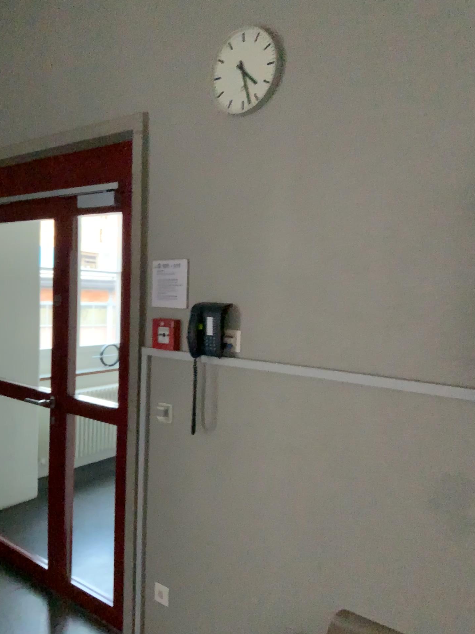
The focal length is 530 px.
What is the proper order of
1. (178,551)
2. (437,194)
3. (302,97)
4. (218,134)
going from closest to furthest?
(437,194), (302,97), (218,134), (178,551)

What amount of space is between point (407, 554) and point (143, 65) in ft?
7.29

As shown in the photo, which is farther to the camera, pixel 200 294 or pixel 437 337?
pixel 200 294

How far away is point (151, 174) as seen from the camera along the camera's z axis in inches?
93.3

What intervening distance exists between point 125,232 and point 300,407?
1148 mm

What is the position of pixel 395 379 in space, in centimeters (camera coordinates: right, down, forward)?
(51, 20, 172)

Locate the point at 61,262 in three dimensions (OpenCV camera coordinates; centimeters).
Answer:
(-96, -30, 289)

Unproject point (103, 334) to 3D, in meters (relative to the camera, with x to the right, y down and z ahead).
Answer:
(-1.11, 0.15, 4.43)

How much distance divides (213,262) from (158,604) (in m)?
1.55

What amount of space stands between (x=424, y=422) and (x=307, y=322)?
20.2 inches

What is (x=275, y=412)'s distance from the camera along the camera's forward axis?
200cm

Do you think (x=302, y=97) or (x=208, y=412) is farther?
(x=208, y=412)

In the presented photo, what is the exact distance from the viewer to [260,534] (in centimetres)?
206

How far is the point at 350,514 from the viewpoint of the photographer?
1821 millimetres

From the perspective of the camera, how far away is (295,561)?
196 cm

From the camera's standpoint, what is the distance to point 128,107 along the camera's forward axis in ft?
8.03

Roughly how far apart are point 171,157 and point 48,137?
0.95m

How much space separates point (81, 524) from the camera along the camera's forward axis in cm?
376

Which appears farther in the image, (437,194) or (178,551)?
(178,551)

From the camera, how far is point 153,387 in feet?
7.85

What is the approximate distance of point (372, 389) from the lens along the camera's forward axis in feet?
5.78

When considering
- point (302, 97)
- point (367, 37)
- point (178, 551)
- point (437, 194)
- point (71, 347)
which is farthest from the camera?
point (71, 347)

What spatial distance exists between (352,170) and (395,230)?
0.84 ft
